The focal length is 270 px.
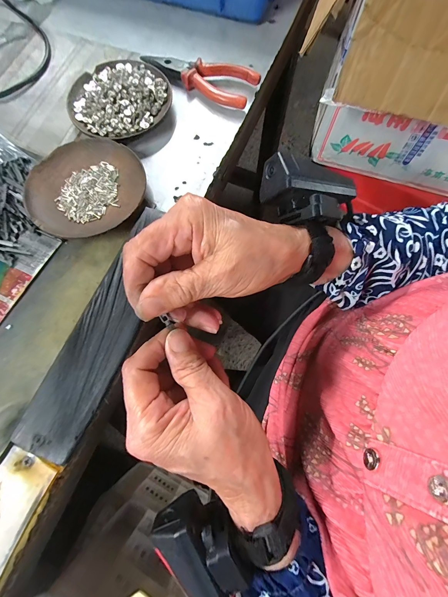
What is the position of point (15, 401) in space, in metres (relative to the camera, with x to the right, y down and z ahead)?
(-0.169, 0.084, 0.218)

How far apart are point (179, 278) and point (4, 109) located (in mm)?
355

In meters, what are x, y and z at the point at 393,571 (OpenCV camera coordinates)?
(0.089, 0.143, 0.140)

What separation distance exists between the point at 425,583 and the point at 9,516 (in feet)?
0.85

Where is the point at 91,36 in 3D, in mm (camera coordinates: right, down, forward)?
(-174, -345, 353)

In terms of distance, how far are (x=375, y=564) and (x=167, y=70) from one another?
0.48 m

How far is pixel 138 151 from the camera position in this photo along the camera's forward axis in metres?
0.29

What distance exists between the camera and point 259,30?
353mm

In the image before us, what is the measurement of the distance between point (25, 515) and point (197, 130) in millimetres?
382

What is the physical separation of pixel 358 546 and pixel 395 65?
414 mm

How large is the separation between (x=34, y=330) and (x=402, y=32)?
445 mm

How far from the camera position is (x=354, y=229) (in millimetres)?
208

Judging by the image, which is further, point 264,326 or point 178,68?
point 264,326

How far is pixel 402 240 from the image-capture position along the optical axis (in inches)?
9.05

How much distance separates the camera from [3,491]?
7.85 inches

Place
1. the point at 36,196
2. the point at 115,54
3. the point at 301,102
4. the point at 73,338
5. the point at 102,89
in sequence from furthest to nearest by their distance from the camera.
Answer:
1. the point at 301,102
2. the point at 115,54
3. the point at 102,89
4. the point at 36,196
5. the point at 73,338

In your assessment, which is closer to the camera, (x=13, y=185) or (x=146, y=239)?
(x=146, y=239)

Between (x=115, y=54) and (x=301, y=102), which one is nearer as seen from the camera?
(x=115, y=54)

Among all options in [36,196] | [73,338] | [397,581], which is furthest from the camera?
[36,196]

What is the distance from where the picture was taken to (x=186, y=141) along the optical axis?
0.30 meters

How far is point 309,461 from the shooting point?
0.23 metres

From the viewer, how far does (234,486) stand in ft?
0.49

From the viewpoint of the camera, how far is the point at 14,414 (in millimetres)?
216
